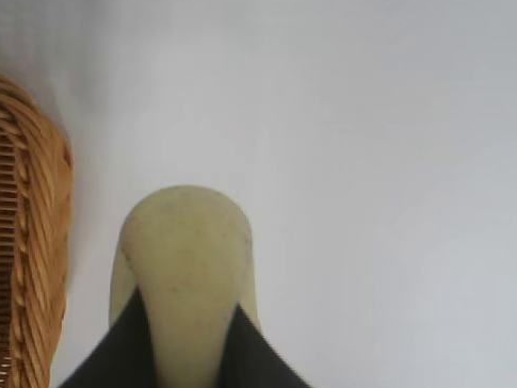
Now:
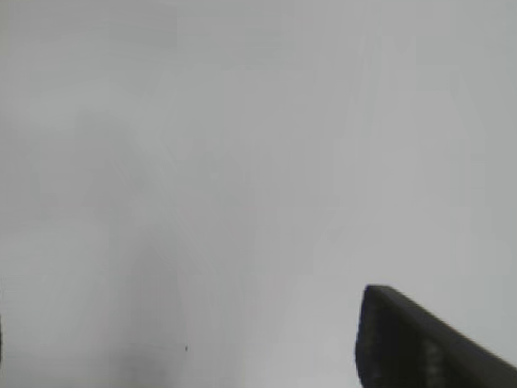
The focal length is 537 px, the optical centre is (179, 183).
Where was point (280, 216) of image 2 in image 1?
out of view
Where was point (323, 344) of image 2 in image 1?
out of view
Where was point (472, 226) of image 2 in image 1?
out of view
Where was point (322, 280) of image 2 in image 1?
out of view
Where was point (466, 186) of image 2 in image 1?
out of view
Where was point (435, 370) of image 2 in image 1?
on the gripper
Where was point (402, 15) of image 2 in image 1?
out of view
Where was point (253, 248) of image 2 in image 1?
out of view
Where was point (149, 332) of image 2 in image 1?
out of view
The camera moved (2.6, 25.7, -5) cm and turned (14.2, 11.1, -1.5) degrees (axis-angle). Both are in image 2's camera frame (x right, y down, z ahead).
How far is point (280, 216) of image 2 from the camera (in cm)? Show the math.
Same point in image 1: out of view, so can't triangulate
Depth ≈ 33.1 cm
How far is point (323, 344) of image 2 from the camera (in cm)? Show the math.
Same point in image 1: out of view, so can't triangulate
Depth ≈ 32.9 cm
